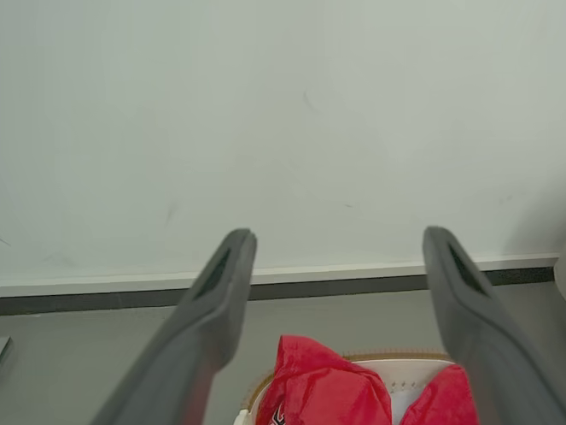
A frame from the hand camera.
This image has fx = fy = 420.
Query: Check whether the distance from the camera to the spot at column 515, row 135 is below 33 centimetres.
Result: no
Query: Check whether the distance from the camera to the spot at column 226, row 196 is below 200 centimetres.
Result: yes
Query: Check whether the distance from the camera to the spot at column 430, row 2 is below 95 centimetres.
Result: yes
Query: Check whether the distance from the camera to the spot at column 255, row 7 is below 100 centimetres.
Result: yes
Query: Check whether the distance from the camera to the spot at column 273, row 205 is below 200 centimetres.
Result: yes
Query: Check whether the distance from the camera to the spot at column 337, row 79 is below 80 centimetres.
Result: yes
